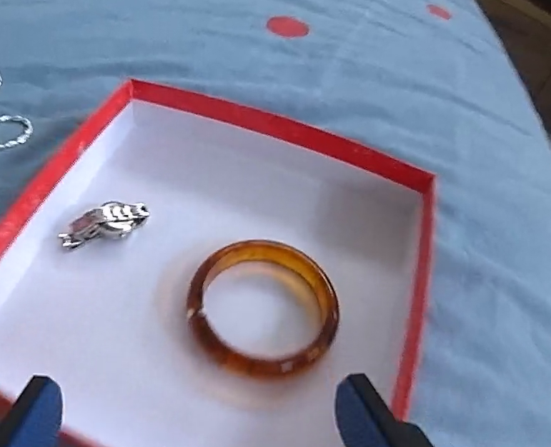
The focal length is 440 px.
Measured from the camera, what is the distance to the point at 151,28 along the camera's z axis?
1.220 feet

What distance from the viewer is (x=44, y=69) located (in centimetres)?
30.8

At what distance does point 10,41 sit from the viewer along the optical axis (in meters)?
0.329

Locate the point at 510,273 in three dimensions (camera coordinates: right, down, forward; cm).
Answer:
(16.6, 3.0, 27.4)

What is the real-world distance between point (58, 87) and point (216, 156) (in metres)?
0.141

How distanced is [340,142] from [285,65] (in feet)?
0.460

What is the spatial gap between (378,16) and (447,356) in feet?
1.394

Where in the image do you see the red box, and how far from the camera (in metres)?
[419, 239], 0.236 metres

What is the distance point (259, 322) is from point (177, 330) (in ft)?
0.136

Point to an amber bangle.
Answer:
(264, 308)

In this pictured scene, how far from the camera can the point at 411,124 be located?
34.4cm

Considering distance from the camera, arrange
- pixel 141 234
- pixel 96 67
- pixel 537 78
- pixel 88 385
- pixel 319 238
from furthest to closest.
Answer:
pixel 537 78, pixel 96 67, pixel 319 238, pixel 141 234, pixel 88 385

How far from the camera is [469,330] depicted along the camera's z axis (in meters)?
0.235

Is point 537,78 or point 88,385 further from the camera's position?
point 537,78

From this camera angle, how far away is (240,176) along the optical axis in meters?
0.275

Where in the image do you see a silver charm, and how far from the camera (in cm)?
(106, 223), 22.6 cm

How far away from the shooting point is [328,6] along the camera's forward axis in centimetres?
47.8

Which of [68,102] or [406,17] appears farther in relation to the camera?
[406,17]

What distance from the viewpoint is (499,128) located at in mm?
392

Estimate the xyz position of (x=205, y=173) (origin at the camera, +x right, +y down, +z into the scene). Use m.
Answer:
(-0.044, -0.032, 0.273)
